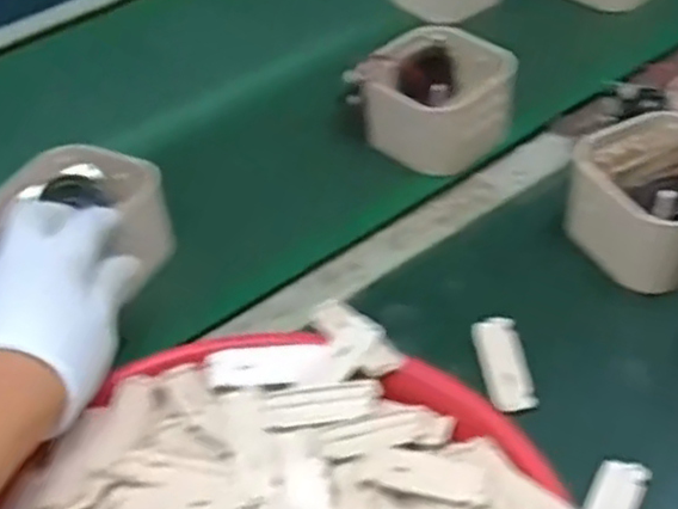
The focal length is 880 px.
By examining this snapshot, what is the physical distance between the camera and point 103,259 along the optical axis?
18.31 inches

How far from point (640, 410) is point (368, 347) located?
0.152 metres

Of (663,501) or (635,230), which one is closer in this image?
(663,501)

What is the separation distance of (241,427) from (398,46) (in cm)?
31.6

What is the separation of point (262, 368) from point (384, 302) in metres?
0.092

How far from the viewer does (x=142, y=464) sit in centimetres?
41.9

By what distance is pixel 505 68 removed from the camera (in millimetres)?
602

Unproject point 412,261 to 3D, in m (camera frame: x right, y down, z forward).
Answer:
(0.046, 0.004, 0.545)

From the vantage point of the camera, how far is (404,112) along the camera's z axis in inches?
23.93

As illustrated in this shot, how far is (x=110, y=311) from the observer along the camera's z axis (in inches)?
17.73

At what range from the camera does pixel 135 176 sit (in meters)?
0.543

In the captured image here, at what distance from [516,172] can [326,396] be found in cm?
23.7

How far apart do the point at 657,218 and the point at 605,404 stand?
11.1cm

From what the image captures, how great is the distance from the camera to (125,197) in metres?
0.536

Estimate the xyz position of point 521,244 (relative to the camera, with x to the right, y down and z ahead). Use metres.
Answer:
(0.114, -0.006, 0.547)

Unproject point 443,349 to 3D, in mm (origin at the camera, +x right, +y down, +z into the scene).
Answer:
(59, 53, 491)

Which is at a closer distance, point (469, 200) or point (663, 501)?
point (663, 501)

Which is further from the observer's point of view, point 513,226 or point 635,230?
point 513,226

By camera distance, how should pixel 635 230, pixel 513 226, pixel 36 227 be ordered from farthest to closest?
pixel 513 226, pixel 635 230, pixel 36 227

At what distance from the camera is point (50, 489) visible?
16.19 inches

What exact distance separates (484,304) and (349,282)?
0.083m

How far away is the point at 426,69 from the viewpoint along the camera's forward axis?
628mm

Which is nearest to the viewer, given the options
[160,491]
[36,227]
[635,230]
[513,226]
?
[160,491]
